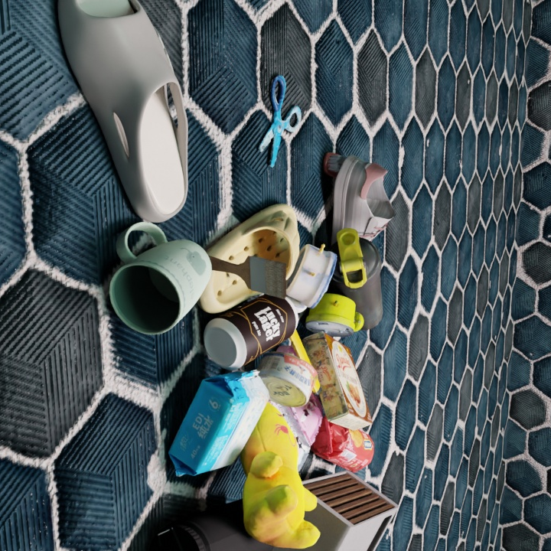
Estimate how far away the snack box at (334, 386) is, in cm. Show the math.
Endpoints: (322, 332), (351, 429)
True size ≈ 17.1 cm
Size in the image = √((351 − 322)² + (429 − 332)²) = 101 px
Focal length ≈ 700 px
Depth = focal length × true size / size in the image = 700 × 17.1 / 101 = 118.5 cm
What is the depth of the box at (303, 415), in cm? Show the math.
Endpoints: (278, 347), (310, 457)
True size ≈ 18.2 cm
Size in the image = √((310 − 278)² + (457 − 347)²) = 115 px
Depth = focal length × true size / size in the image = 700 × 18.2 / 115 = 110.8 cm
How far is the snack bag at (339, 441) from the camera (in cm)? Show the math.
Endpoints: (317, 434), (372, 457)
True size ≈ 10.9 cm
Size in the image = √((372 − 317)² + (457 − 434)²) = 60 px
Depth = focal length × true size / size in the image = 700 × 10.9 / 60 = 127.2 cm
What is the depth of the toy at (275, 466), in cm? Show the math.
Endpoints: (270, 402), (282, 547)
True size ≈ 19.5 cm
Size in the image = √((282 − 270)² + (547 − 402)²) = 145 px
Depth = focal length × true size / size in the image = 700 × 19.5 / 145 = 94.1 cm
